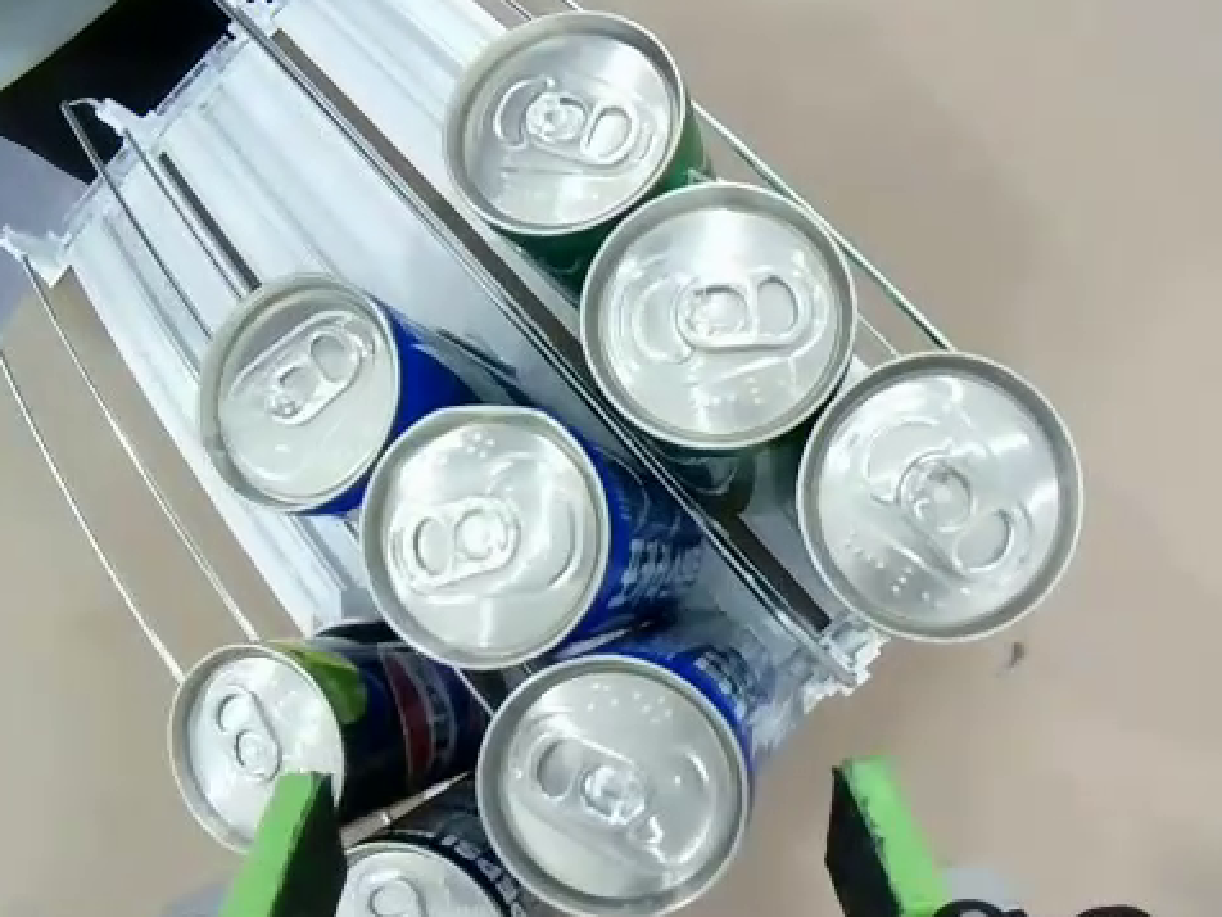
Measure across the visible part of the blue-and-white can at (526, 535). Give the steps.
Actual size ≈ 4.8 cm
Edge pixels: (482, 407), (564, 642)
Apparent size = √((564 − 482)² + (642 − 407)²) = 249 px
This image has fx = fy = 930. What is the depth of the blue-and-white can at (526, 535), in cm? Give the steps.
Depth = focal length × actual size / apparent size = 930 × 4.8 / 249 = 17.9 cm
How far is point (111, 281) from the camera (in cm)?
37.4
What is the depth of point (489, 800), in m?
0.170
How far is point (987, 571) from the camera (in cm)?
15.4
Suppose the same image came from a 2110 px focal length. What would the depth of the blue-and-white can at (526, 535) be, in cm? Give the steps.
Depth = focal length × actual size / apparent size = 2110 × 4.8 / 249 = 40.7 cm
